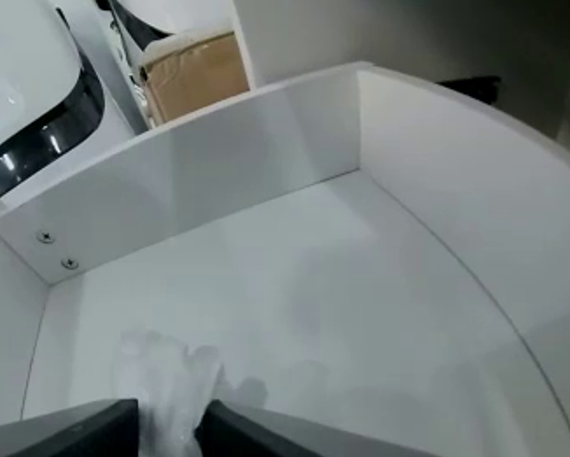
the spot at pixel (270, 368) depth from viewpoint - 12 centimeters.
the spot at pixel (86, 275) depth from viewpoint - 16 centimeters.
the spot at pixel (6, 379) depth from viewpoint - 8 centimeters.
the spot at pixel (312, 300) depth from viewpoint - 15 centimeters.
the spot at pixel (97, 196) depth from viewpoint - 14 centimeters.
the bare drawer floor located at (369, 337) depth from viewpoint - 13 centimeters.
